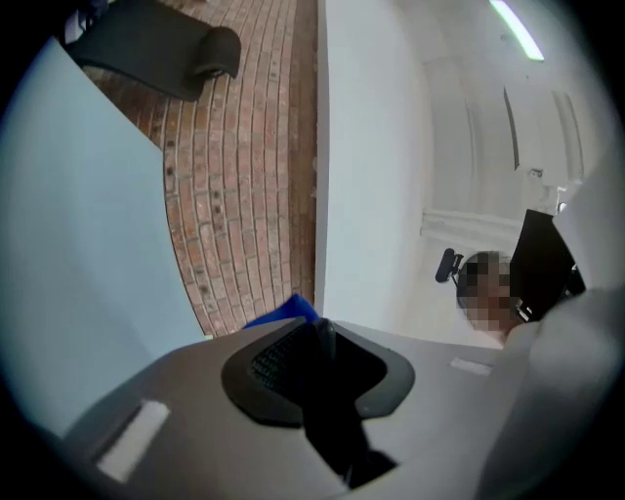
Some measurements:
Q1. Tell me how far it is between the spot at pixel (385,326) and the brick wall seen at (244,176).
A1. Just about 1983mm.

Q2. Tell me how far it is between the spot at pixel (417,190) and the spot at pixel (298,211).
A2. Just about 1188mm.

Q3. Tell me how far it is between the spot at pixel (241,314) and the spot at pixel (201,156).
A3. Just about 770mm.

Q4. Tell me how far it is between the spot at pixel (189,254) and the spot at pixel (408,256).
A4. Just about 1730mm.

Q5. What's the camera-distance offset of the spot at pixel (385,326) beyond the spot at pixel (189,254)?
A5. Close to 1036mm.

Q6. Which of the two, the spot at pixel (408,256) or the brick wall seen at (244,176), is further from the camera?
A6. The spot at pixel (408,256) is more distant.

Q7. From this vantage point, how far off is the spot at pixel (201,156)?
A7. Around 443mm.

Q8. How far does the spot at pixel (241,314) lie from the point of view of this shot?
A8. The camera is 711mm from the spot at pixel (241,314).

